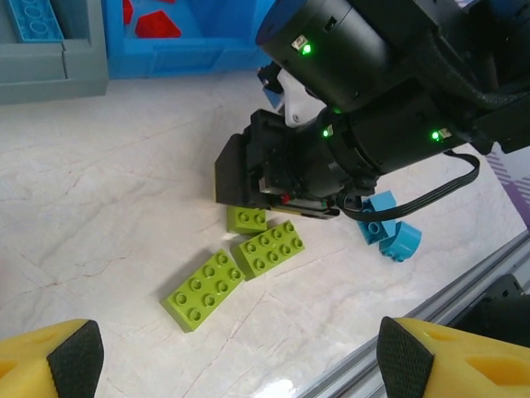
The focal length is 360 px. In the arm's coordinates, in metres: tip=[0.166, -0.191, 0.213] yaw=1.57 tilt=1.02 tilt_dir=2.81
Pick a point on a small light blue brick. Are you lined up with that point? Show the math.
Small light blue brick: pixel (375, 232)
Where the gripper would land if it went straight down: (107, 369)
Offset right in the picture ~ 0.259 m
Offset up in the picture ~ 0.138 m
Picture right, in the arm's axes = (cos(yaw), sin(yaw)) = (cos(1.57), sin(1.57)) = (0.001, 1.000)
Picture up, in the arm's axes = (-sin(yaw), cos(yaw)) = (-1.000, 0.001)
Move = offset right * picture right + offset up * picture up = 0.259 * (0.001, 1.000) + 0.138 * (-1.000, 0.001) = (-0.138, 0.259) m
Goal = tip + move = (0.166, -0.191) + (-0.138, 0.259) = (0.028, 0.068) m
Distance to move = sqrt((-0.138)**2 + 0.259**2) = 0.293 m
Lined up (within 0.02 m)? 0.293 >= 0.02, so no
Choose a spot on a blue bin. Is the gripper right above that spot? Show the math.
Blue bin: pixel (218, 13)
Where the gripper would land if it went straight down: (107, 369)
Offset right in the picture ~ 0.053 m
Offset up in the picture ~ 0.341 m
Picture right, in the arm's axes = (cos(yaw), sin(yaw)) = (cos(1.57), sin(1.57)) = (0.001, 1.000)
Picture up, in the arm's axes = (-sin(yaw), cos(yaw)) = (-1.000, 0.001)
Move = offset right * picture right + offset up * picture up = 0.053 * (0.001, 1.000) + 0.341 * (-1.000, 0.001) = (-0.341, 0.053) m
Goal = tip + move = (0.166, -0.191) + (-0.341, 0.053) = (-0.175, -0.138) m
Distance to move = sqrt((-0.341)**2 + 0.053**2) = 0.345 m
Lined up (within 0.02 m)? 0.345 >= 0.02, so no
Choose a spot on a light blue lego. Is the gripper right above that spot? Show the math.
Light blue lego: pixel (36, 25)
Where the gripper would land if it went straight down: (107, 369)
Offset right in the picture ~ -0.102 m
Offset up in the picture ~ 0.255 m
Picture right, in the arm's axes = (cos(yaw), sin(yaw)) = (cos(1.57), sin(1.57)) = (0.001, 1.000)
Picture up, in the arm's axes = (-sin(yaw), cos(yaw)) = (-1.000, 0.001)
Move = offset right * picture right + offset up * picture up = -0.102 * (0.001, 1.000) + 0.255 * (-1.000, 0.001) = (-0.255, -0.102) m
Goal = tip + move = (0.166, -0.191) + (-0.255, -0.102) = (-0.089, -0.293) m
Distance to move = sqrt((-0.255)**2 + (-0.102)**2) = 0.275 m
Lined up (within 0.02 m)? 0.275 >= 0.02, so no
